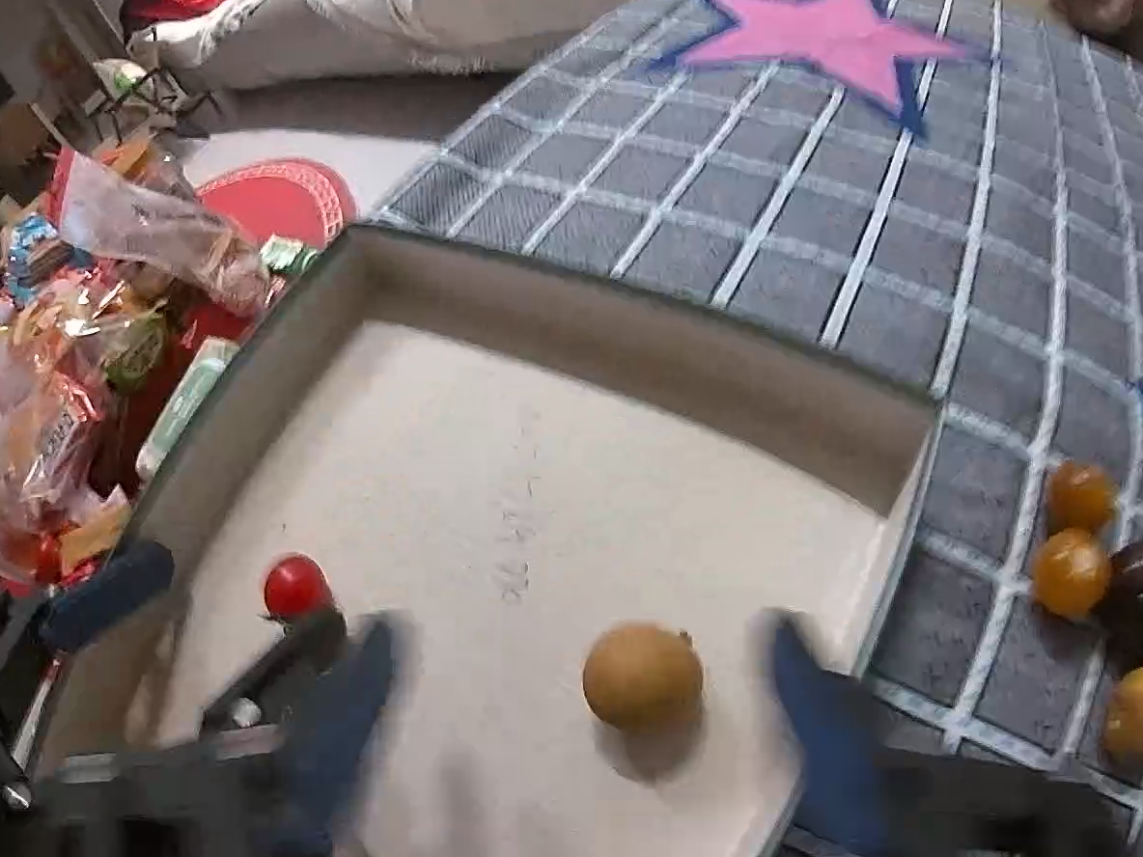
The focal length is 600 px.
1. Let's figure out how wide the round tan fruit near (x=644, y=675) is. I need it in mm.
26
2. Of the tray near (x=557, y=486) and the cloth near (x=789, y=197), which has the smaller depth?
tray
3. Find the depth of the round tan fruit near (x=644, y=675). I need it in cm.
11.9
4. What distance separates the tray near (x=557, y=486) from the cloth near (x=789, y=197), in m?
0.145
